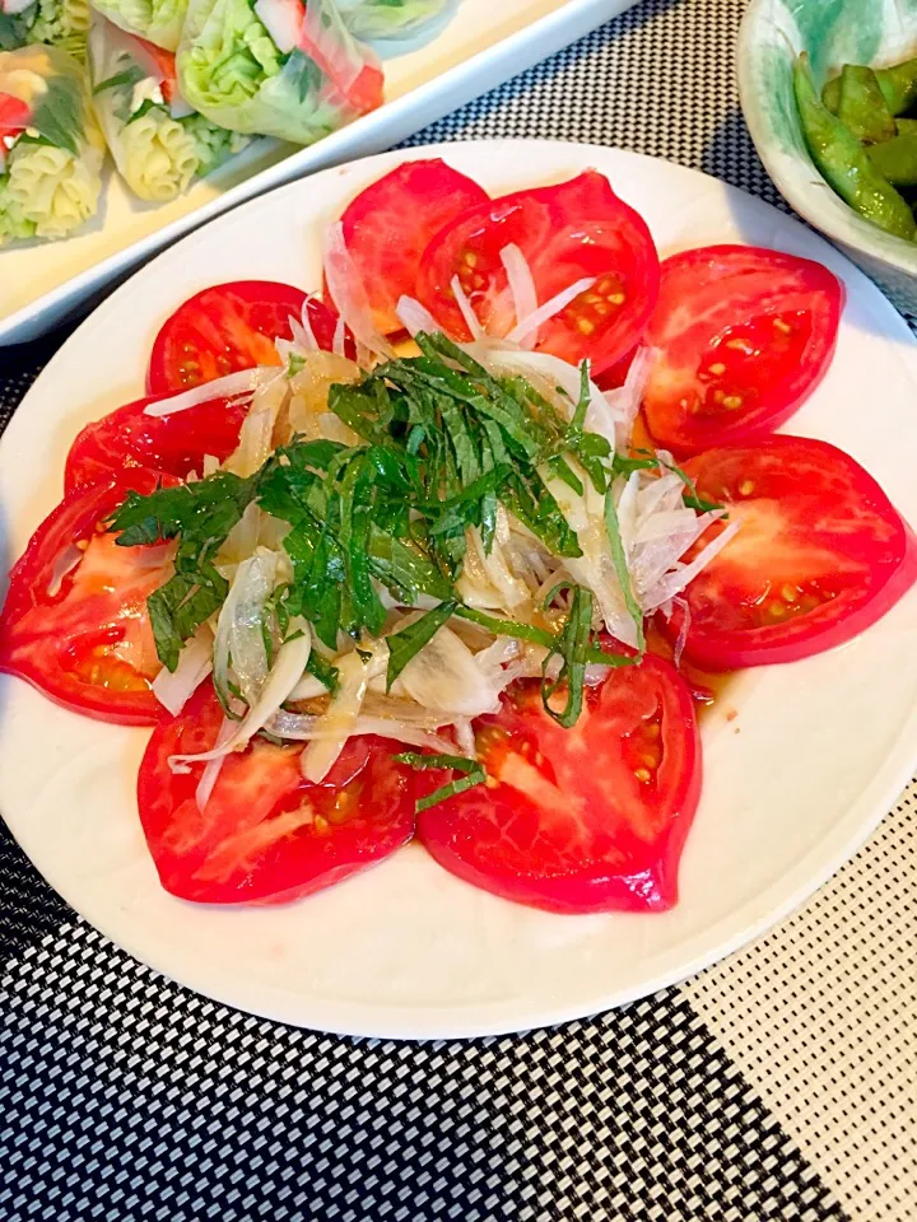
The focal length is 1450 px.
| less depth (the rice paper roll at (150,117) vs the tomato slice with seed at (268,812)) | the tomato slice with seed |
| far object the point at (299,996) vs the point at (571,178) | the point at (571,178) |
| camera range to the sliced tomato at (578,797) | 34.3 cm |
| which farther the point at (885,1025) or the point at (422,224) | the point at (422,224) |
| range the sliced tomato at (578,797) to the tomato slice with seed at (268,812) | 7.5 cm |
| dist the point at (299,996) to the rice paper roll at (150,117) | 27.9 cm |
